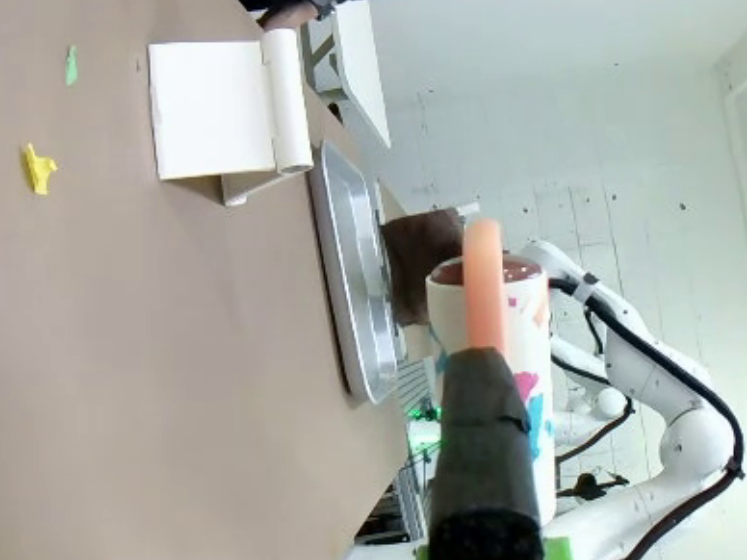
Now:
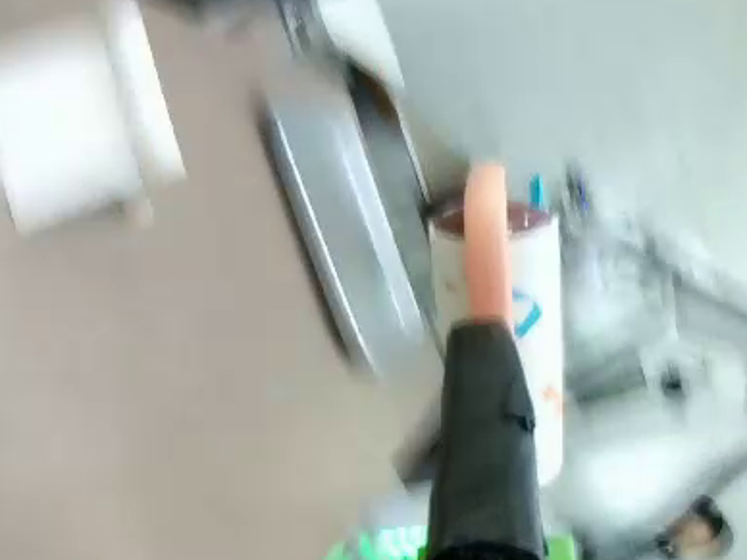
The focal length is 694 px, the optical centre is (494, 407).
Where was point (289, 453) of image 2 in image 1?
[310, 468]
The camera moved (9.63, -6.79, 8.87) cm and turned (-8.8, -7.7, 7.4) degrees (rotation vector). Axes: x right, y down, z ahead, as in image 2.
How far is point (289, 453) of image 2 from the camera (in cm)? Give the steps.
Same point in image 1: (310, 468)
Lens distortion: small
Corrected for the turn = (310, 468) rotated by (8.8, 7.7, -7.4) degrees = (410, 378)
Parallax in x = 410 - 289 = 121 px
Pixels from centre = 410 - 494 = -84 px
Depth = (focal length * move right - pixels from centre * move ahead) / parallax = (694 * 9.63 - (-84) * 8.87) / 121 = (6683.22 - (-745.08)) / 121 = 7428.3 / 121 = 61.4 cm
